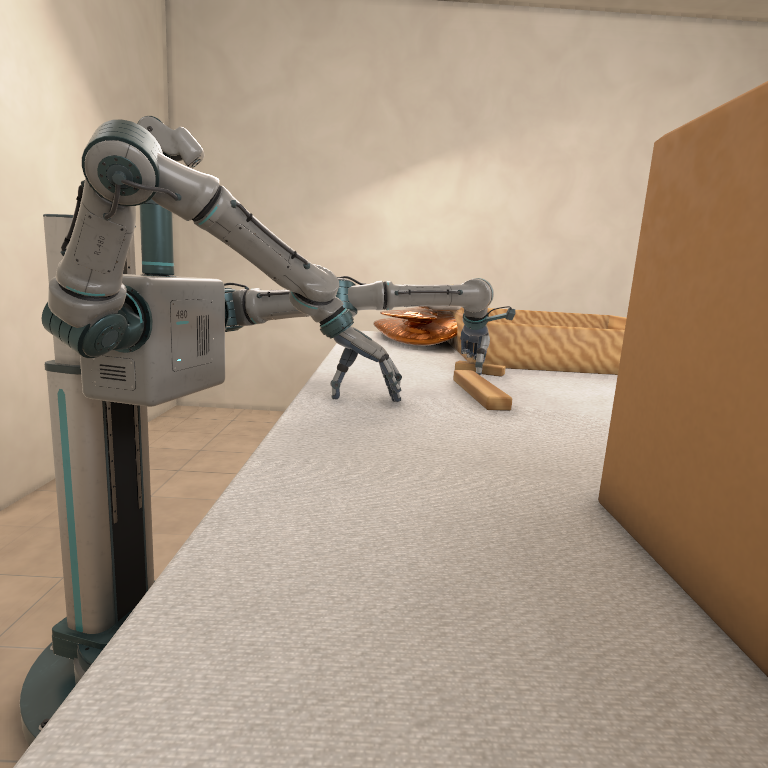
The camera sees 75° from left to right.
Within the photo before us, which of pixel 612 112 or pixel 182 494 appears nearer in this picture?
pixel 182 494

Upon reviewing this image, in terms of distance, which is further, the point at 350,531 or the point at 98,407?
the point at 98,407

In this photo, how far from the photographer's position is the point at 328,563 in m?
0.406

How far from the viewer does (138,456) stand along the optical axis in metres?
1.175

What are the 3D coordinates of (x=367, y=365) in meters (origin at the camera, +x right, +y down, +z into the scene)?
(-0.045, -0.050, 1.351)

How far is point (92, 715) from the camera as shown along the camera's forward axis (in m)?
0.257

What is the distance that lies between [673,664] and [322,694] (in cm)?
22.3

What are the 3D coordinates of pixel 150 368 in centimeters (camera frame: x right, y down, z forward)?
(-43.4, -2.9, 92.3)

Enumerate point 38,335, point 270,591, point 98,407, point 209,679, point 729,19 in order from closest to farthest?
point 209,679 < point 270,591 < point 98,407 < point 38,335 < point 729,19

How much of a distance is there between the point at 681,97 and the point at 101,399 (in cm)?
382.1

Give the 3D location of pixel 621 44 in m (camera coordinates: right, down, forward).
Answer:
(1.501, -2.146, 3.137)

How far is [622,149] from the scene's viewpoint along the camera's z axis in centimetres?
326.3

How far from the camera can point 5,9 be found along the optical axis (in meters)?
1.843

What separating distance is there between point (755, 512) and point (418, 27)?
11.922 feet

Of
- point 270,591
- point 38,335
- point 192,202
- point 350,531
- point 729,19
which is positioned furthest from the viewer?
point 729,19

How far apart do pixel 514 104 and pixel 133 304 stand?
123.11 inches

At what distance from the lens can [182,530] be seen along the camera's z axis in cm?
189.7

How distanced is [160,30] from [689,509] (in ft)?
12.638

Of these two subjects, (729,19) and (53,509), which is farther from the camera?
(729,19)

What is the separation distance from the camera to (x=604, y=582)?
1.322ft

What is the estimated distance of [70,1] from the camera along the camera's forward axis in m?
2.204

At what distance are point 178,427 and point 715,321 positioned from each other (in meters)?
3.163

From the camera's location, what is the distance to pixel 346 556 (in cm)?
41.8
